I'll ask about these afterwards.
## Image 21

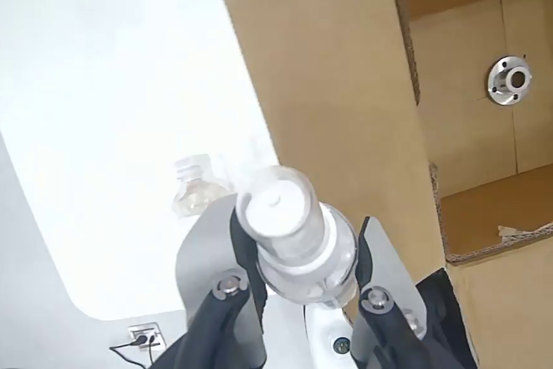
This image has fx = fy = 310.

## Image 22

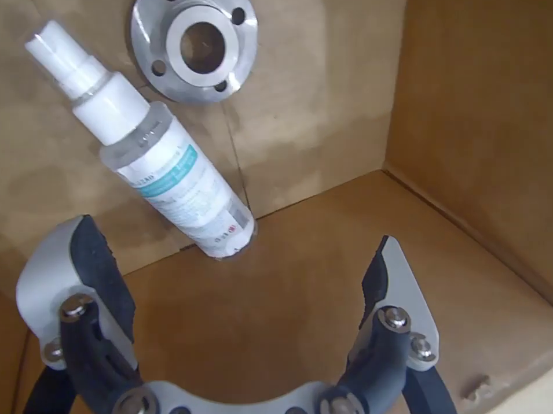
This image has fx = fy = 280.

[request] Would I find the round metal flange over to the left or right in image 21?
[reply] right
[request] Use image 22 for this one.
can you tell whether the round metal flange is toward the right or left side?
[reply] left
